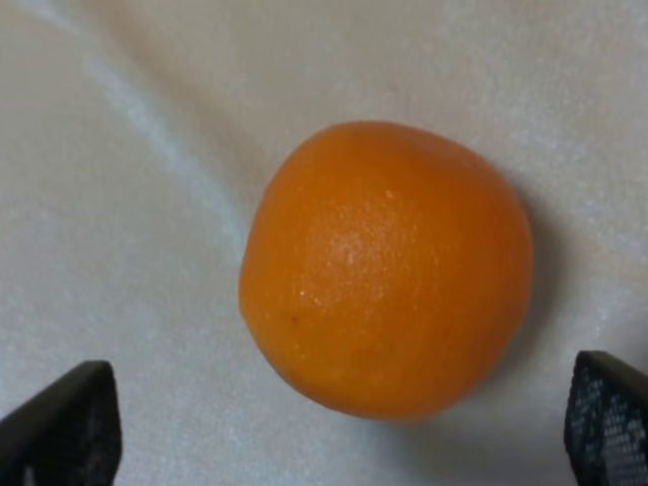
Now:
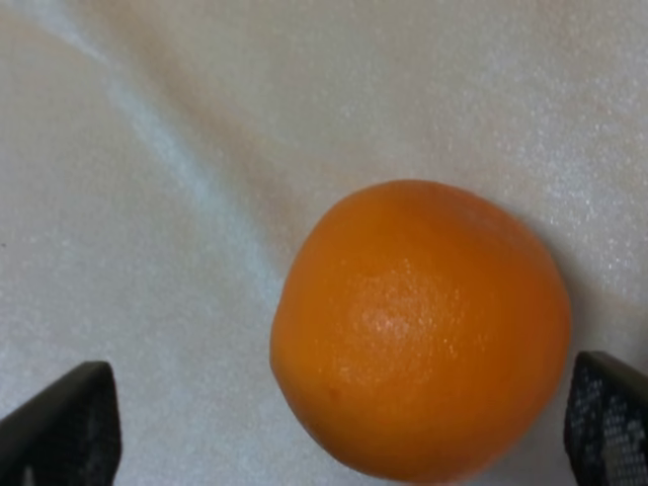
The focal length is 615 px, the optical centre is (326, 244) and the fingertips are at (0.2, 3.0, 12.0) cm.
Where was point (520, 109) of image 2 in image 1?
[480, 57]
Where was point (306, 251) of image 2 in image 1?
[270, 191]
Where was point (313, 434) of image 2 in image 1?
[281, 372]
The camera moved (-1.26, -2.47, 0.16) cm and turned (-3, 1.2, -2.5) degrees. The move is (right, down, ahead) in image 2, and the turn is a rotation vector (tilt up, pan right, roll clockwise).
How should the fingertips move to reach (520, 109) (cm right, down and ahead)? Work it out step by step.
Same point in image 1: (480, 57)
Lens distortion: small
Without the rotation = (480, 57) rotated by (3, -1.2, 2.5) degrees = (478, 29)
Parallax in y = 29 - 109 = -80 px
Pixels from centre = 29 - 244 = -215 px
Depth = (focal length · move down - pixels from centre · move ahead) / parallax = (615 · (-2.47) - (-215) · 0.16) / (-80) = (-1519.05 - (-34.4)) / (-80) = -1484.65 / (-80) = 18.6 cm
Right of the camera = (x - centre x) · depth / focal length = (520 - 326) · 18.6 / 615 = 5.9 cm
Down from the camera = (y - centre y) · depth / focal length = (109 - 244) · 18.6 / 615 = -4.1 cm
Offset = (right, down, depth) - fingertips = (5.9, -4.1, 18.6) - (0.2, 3.0, 12.0) = (5.7, -7.1, 6.6) cm
Between the fingers? no
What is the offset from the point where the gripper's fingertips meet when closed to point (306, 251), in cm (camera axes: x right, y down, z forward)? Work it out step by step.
Same point in image 1: (270, 191)
Lens distortion: small
Without the rotation = (270, 191) rotated by (3, -1.2, 2.5) degrees = (260, 156)
Parallax in y = 156 - 251 = -95 px
Pixels from centre = 156 - 244 = -88 px
Depth = (focal length · move down - pixels from centre · move ahead) / parallax = (615 · (-2.47) - (-88) · 0.16) / (-95) = (-1519.05 - (-14.08)) / (-95) = -1504.97 / (-95) = 15.8 cm
Right of the camera = (x - centre x) · depth / focal length = (306 - 326) · 15.8 / 615 = -0.5 cm
Down from the camera = (y - centre y) · depth / focal length = (251 - 244) · 15.8 / 615 = 0.2 cm
Offset = (right, down, depth) - fingertips = (-0.5, 0.2, 15.8) - (0.2, 3.0, 12.0) = (-0.7, -2.8, 3.8) cm
Between the fingers? no
